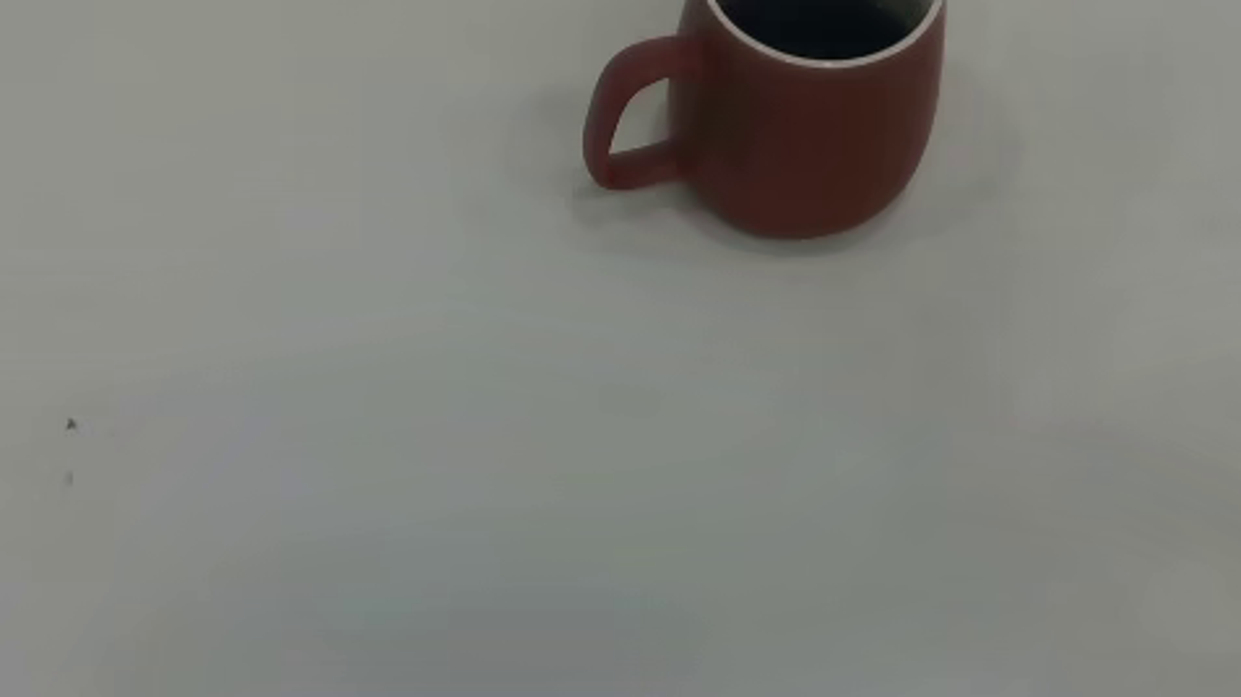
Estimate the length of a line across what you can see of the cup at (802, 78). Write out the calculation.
Real size: about 11.2 cm
Edge pixels: (599, 78), (937, 78)
Size in pixels = 937 - 599 = 338 px
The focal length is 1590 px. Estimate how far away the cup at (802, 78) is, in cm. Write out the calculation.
Depth = focal length * real size / size in pixels = 1590 * 11.2 / 338 = 52.7 cm
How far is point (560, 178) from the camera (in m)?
0.587
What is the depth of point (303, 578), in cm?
51.3
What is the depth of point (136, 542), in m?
0.519
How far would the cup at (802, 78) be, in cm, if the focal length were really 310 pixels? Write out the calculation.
Depth = focal length * real size / size in pixels = 310 * 11.2 / 338 = 10.3 cm
